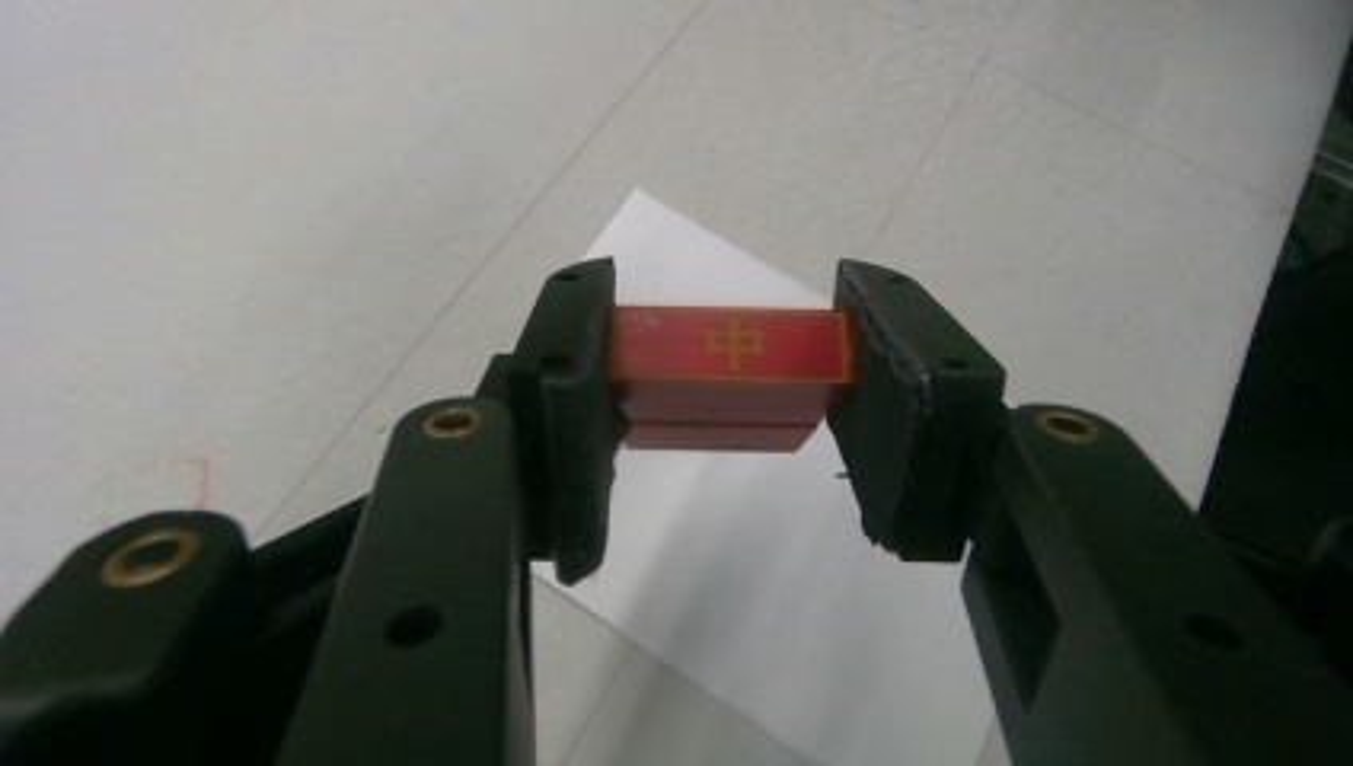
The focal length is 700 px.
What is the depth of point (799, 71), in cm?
22.8
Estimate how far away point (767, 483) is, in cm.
17.8
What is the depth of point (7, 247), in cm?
19.5
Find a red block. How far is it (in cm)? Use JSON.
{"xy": [729, 375], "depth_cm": 8.4}
